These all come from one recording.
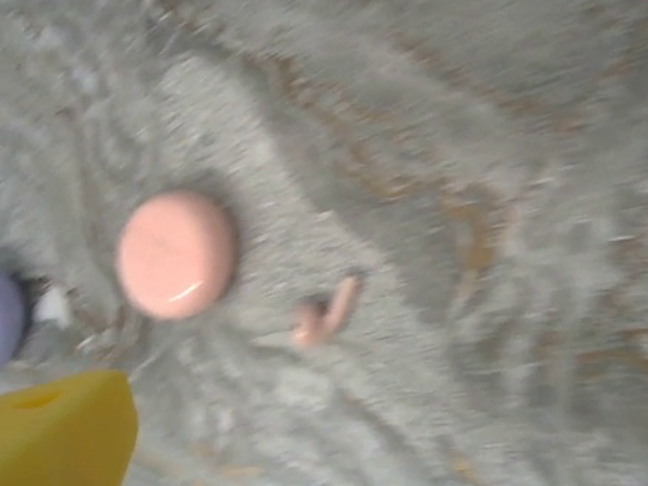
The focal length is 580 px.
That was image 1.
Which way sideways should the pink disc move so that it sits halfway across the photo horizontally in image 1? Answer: right
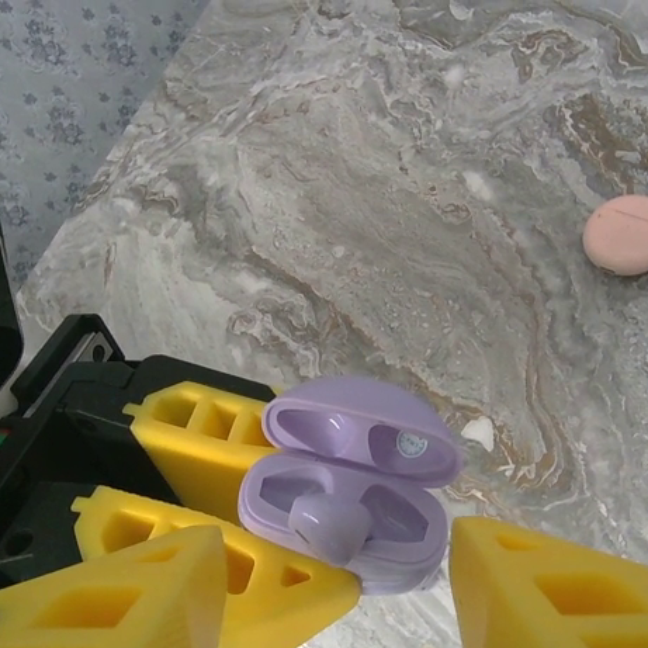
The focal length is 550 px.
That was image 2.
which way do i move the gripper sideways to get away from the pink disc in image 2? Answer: left
